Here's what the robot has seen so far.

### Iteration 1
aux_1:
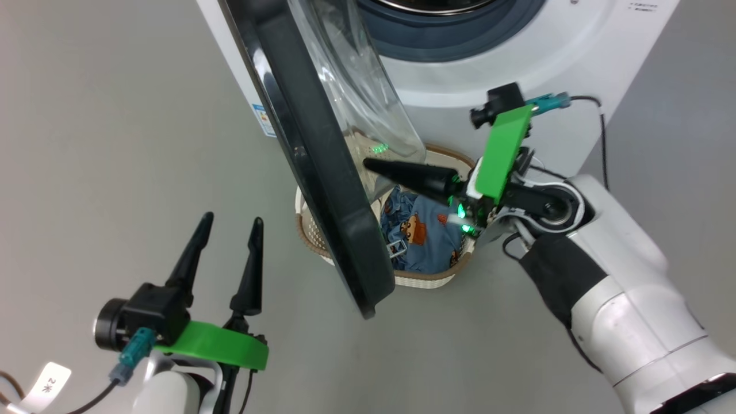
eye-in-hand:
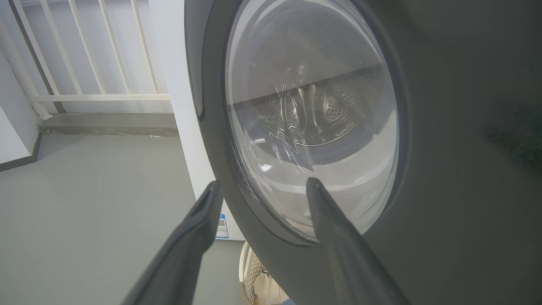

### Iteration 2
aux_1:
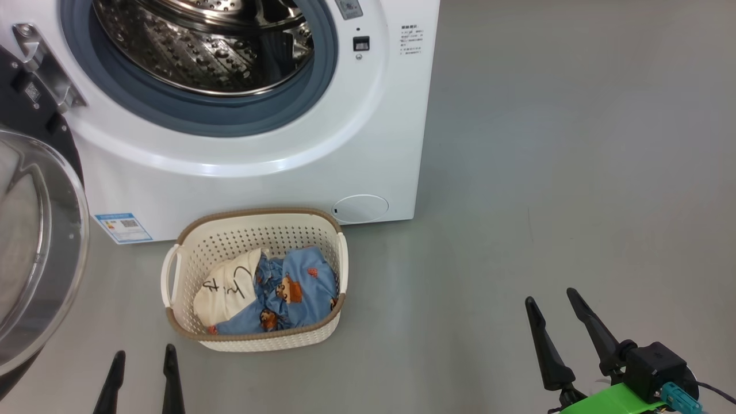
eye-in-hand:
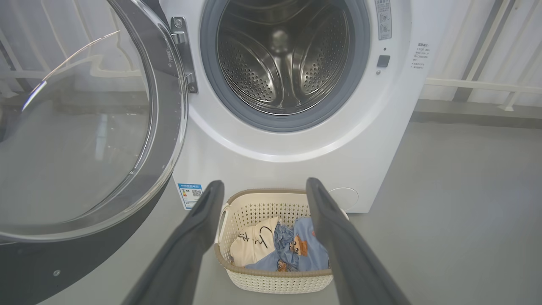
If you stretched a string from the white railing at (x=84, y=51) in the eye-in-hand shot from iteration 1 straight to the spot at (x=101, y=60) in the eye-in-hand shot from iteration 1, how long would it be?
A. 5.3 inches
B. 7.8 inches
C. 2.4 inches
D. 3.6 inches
D.
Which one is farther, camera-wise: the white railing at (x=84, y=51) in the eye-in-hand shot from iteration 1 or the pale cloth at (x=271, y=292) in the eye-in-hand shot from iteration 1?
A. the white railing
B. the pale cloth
A.
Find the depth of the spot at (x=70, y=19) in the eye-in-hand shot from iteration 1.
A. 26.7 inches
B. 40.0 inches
B.
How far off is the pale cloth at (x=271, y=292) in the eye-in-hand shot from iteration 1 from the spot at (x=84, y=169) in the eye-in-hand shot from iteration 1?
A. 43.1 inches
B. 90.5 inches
A.
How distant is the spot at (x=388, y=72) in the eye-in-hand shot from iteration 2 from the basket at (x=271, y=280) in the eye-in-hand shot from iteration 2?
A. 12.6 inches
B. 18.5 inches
B.
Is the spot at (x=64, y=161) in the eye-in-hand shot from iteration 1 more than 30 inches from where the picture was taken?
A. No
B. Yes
B.
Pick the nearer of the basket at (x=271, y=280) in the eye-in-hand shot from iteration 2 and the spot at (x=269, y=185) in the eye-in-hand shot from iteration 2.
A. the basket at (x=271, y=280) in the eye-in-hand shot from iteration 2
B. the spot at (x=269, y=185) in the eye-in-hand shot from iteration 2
A.
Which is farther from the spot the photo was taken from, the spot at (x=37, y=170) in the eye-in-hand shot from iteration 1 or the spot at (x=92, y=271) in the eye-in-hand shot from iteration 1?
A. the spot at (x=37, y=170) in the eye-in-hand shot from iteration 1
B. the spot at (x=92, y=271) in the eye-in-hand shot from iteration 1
A.
